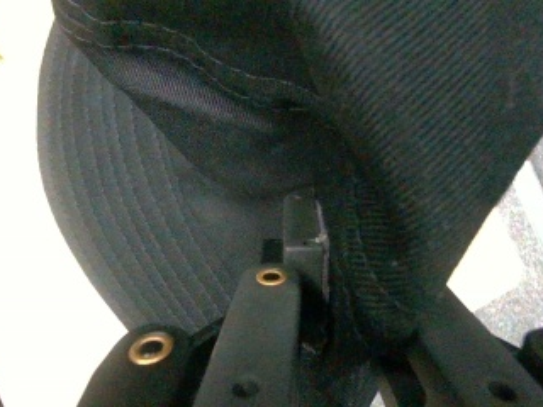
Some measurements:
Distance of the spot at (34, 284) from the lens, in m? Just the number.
0.397
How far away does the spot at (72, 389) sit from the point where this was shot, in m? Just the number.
0.393
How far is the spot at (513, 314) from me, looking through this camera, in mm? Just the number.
1167
